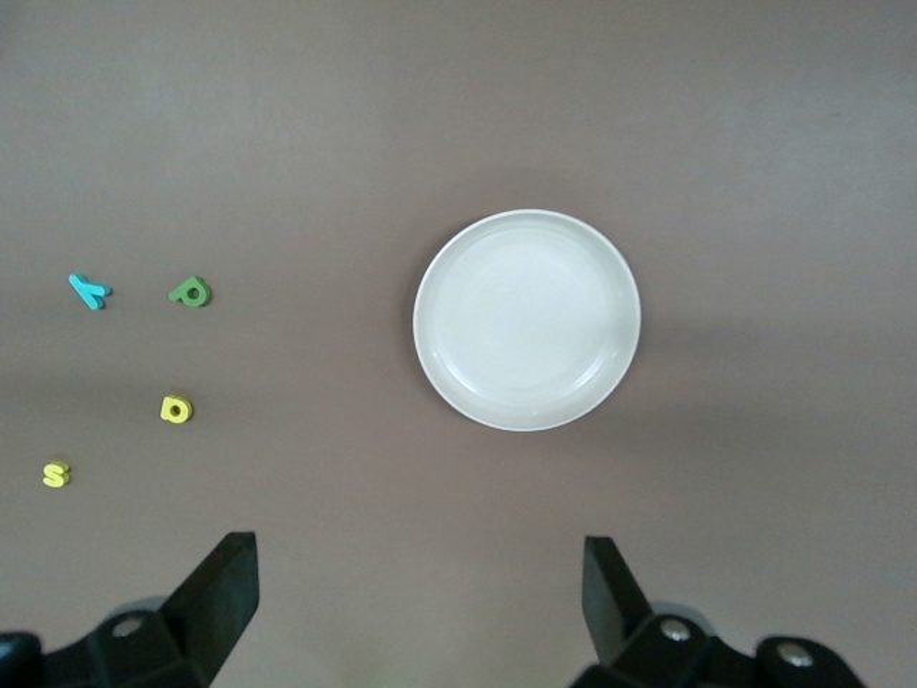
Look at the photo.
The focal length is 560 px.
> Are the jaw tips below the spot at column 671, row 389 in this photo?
Yes.
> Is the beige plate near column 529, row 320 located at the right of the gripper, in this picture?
Yes
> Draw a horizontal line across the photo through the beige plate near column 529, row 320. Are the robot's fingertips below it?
Yes.
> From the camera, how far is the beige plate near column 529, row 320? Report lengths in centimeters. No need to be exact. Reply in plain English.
From the viewpoint of this photo, the beige plate near column 529, row 320 is 50 cm away.
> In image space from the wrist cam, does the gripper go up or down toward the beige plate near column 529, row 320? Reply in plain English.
For the jaws to point directly at the beige plate near column 529, row 320, the camera frame direction is up.
